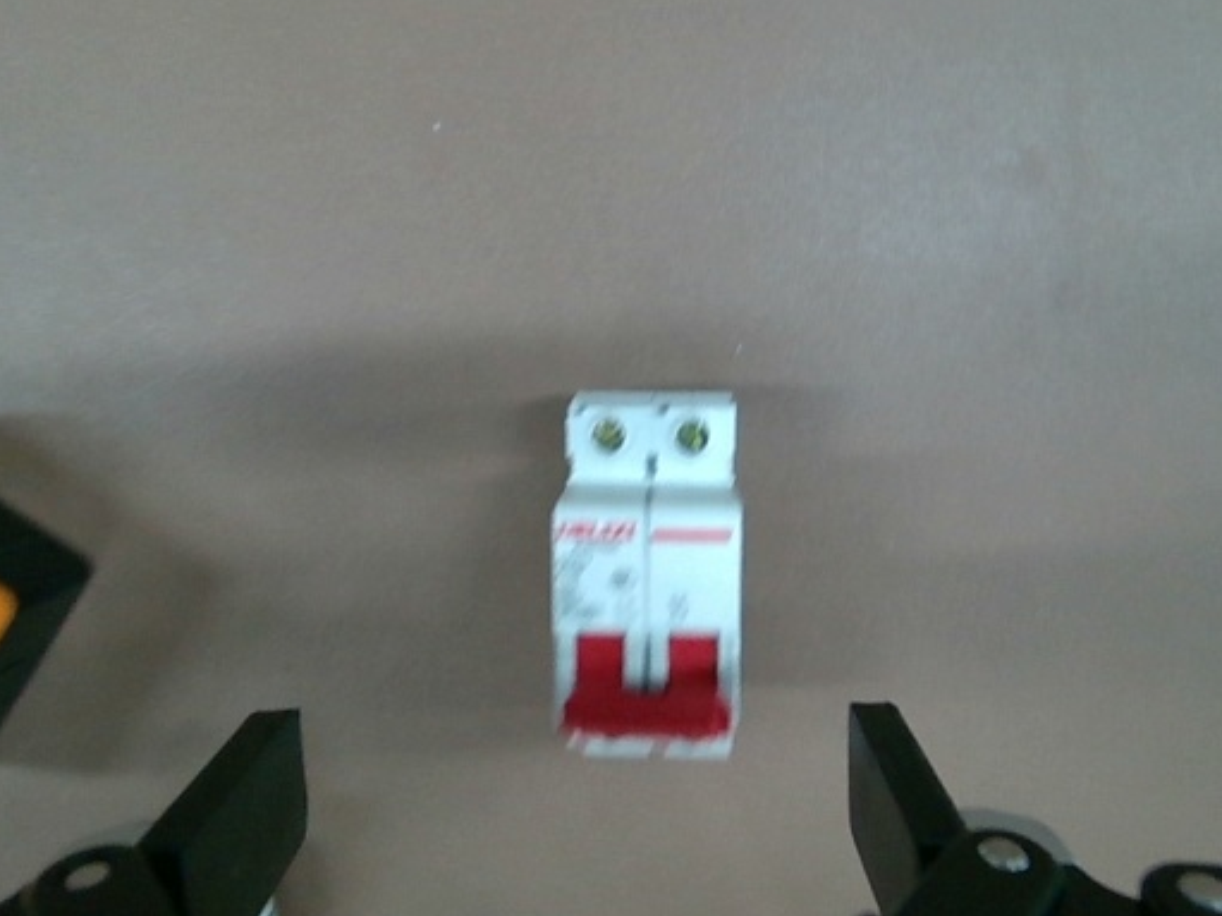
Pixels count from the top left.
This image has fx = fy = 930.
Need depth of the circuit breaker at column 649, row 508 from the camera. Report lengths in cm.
18.0cm.
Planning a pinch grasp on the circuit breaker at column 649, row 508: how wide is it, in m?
0.036m.
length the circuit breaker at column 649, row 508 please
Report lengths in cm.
7.4cm.
